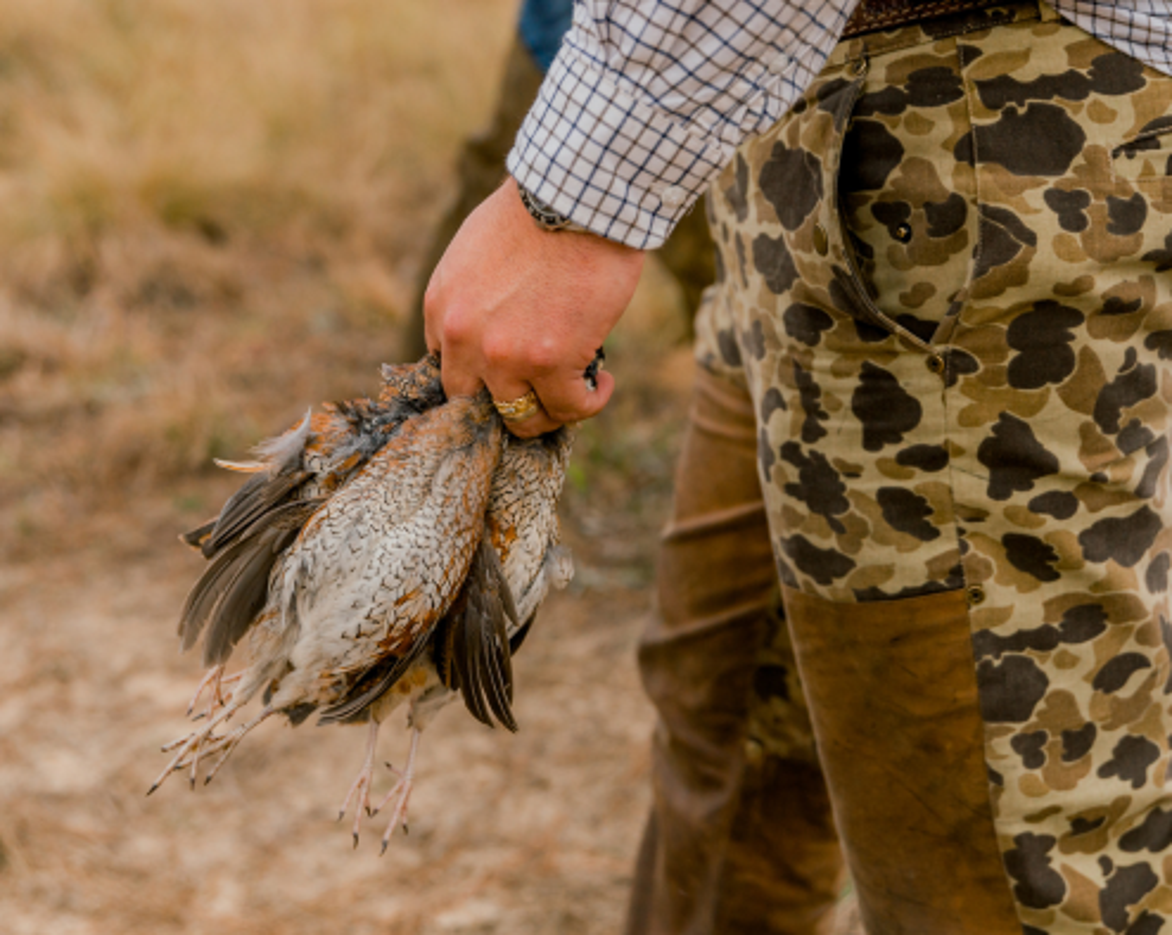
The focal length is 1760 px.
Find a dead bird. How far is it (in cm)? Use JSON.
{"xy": [376, 573], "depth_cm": 85.1}
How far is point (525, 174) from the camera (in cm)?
82.1
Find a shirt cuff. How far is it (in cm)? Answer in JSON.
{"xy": [610, 155], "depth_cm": 80.4}
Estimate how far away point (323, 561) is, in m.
0.863
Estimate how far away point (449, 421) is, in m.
0.887
